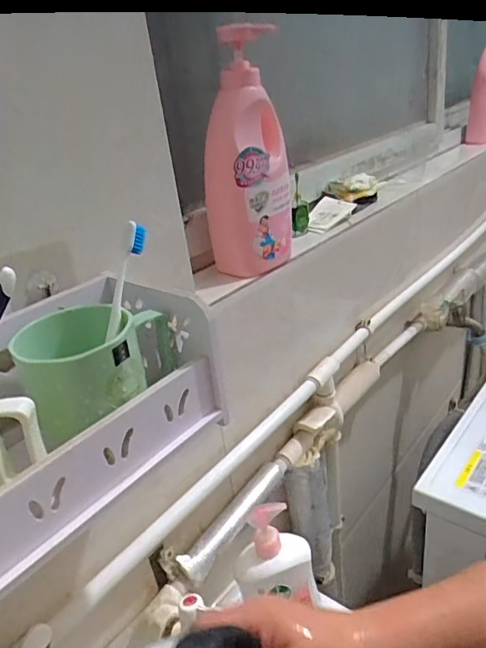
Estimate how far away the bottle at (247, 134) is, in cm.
61.6
